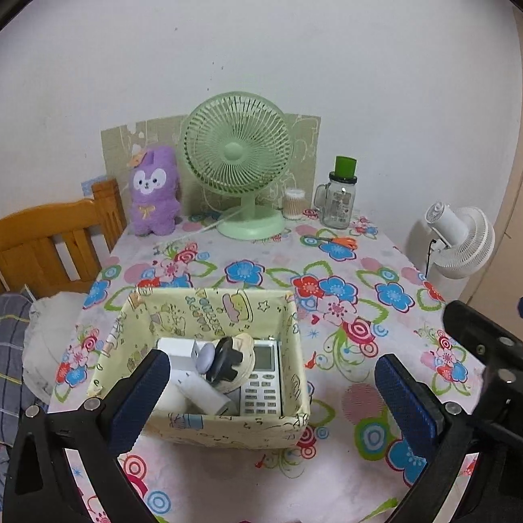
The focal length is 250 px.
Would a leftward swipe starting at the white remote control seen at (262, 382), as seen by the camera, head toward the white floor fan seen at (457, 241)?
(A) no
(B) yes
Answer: A
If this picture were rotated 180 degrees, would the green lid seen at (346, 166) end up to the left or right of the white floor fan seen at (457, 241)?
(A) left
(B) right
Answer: B
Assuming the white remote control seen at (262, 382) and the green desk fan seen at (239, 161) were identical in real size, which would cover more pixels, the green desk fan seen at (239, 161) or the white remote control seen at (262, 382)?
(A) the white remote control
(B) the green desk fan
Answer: A
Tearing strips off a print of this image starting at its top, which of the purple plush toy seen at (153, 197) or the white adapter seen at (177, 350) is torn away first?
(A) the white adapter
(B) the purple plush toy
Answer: B
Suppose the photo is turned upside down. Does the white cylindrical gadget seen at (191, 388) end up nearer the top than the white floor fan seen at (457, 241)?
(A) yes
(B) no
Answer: A
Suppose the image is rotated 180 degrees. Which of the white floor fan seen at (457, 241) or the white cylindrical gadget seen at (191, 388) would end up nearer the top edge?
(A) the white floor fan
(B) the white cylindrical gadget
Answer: B
